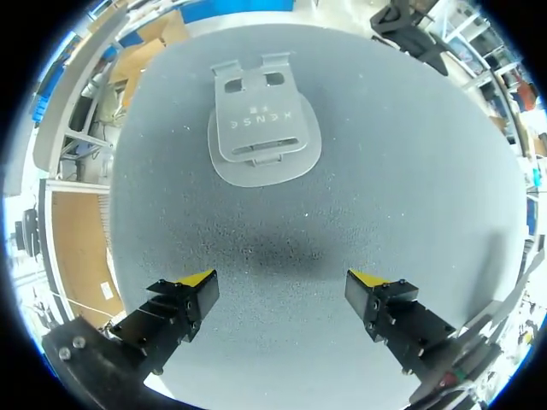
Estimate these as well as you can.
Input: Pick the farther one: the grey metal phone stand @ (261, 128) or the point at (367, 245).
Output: point at (367, 245)
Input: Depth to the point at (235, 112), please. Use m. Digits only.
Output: 0.105
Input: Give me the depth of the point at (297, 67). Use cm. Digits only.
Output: 12.6
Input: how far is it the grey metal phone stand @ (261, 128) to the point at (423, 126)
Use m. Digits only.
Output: 0.169
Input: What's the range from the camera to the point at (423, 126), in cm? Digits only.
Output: 13.0
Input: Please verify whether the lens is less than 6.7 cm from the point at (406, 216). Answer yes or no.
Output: No
